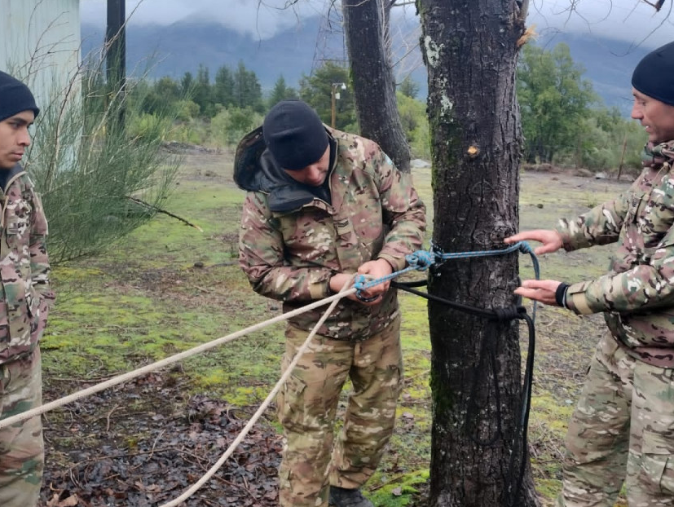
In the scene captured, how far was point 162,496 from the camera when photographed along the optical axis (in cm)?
366

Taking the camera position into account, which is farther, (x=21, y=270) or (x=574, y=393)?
(x=574, y=393)

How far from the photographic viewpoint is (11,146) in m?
2.56

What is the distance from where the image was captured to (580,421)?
2.77 metres

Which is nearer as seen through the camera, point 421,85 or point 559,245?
point 559,245

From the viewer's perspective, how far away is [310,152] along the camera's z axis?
2.74 m

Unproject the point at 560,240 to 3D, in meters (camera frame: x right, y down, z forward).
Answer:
(0.96, -0.06, 2.91)

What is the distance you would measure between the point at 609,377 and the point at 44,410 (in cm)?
203

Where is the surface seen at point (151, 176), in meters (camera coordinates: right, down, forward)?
(-2.35, -0.98, 8.65)

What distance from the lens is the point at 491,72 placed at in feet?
8.94

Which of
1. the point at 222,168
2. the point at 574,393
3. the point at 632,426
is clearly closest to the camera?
the point at 632,426

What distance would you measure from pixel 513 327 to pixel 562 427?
2058 millimetres

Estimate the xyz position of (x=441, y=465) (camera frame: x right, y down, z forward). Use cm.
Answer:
(47, 94, 306)

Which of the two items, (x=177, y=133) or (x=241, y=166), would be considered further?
(x=177, y=133)

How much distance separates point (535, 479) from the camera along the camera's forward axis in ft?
12.4

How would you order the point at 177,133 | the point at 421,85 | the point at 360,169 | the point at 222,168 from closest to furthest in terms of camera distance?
the point at 360,169 < the point at 177,133 < the point at 222,168 < the point at 421,85

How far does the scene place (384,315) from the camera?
3.08m

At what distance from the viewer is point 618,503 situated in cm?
362

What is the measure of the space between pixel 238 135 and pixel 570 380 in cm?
2547

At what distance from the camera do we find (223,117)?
105 feet

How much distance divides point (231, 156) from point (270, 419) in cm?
2326

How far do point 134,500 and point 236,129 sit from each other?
2746cm

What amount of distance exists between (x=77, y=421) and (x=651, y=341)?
11.9ft
